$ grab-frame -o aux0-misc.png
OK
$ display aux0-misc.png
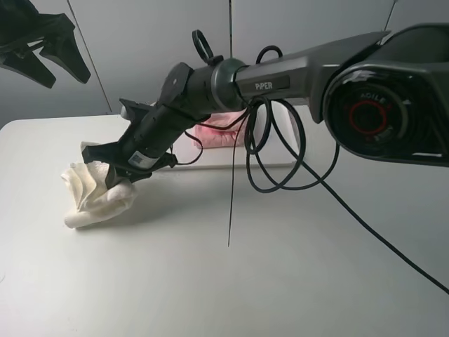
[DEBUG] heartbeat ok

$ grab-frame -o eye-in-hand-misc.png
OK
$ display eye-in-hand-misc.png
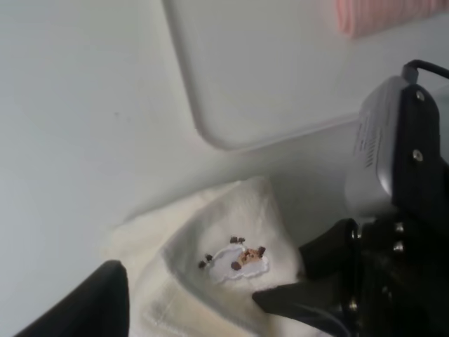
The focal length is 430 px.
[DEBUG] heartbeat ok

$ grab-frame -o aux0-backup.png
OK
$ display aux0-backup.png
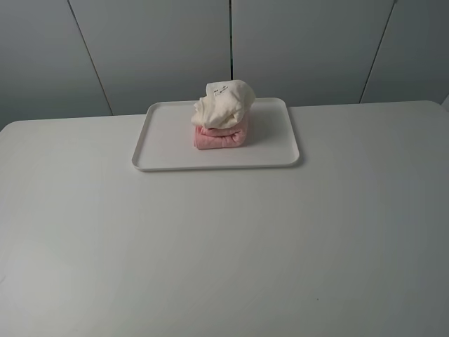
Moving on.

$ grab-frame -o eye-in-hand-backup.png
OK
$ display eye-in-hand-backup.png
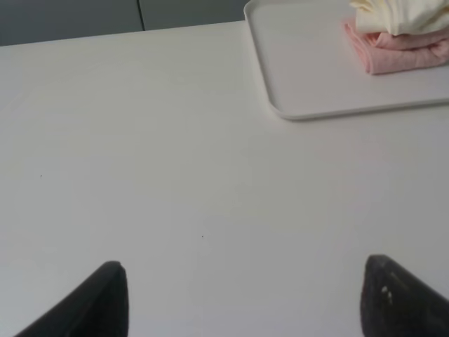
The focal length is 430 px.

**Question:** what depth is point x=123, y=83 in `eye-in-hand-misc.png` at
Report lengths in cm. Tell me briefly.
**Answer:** Point x=123, y=83 in `eye-in-hand-misc.png` has a depth from the camera of 33.3 cm.

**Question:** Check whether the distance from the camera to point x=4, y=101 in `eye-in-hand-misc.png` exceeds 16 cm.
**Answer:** yes

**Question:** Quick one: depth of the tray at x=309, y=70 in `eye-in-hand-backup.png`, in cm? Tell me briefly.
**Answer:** The camera is separated from the tray at x=309, y=70 in `eye-in-hand-backup.png` by 58.7 cm.

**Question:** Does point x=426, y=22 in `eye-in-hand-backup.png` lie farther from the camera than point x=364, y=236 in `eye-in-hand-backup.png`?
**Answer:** yes

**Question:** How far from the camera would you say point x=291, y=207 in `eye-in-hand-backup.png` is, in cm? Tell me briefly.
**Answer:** In camera coordinates, point x=291, y=207 in `eye-in-hand-backup.png` has a depth of 44.5 cm.

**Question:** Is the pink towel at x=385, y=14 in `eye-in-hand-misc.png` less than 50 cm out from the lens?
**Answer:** yes

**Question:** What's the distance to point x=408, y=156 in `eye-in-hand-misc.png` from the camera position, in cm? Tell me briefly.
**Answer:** From the lens, point x=408, y=156 in `eye-in-hand-misc.png` is about 19.2 cm away.

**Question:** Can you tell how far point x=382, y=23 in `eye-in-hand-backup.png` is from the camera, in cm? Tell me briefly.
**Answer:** Point x=382, y=23 in `eye-in-hand-backup.png` has a depth from the camera of 55.1 cm.

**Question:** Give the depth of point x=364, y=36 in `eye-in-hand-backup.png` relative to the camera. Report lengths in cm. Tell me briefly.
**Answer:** The camera sees point x=364, y=36 in `eye-in-hand-backup.png` at a depth of 58.5 cm.

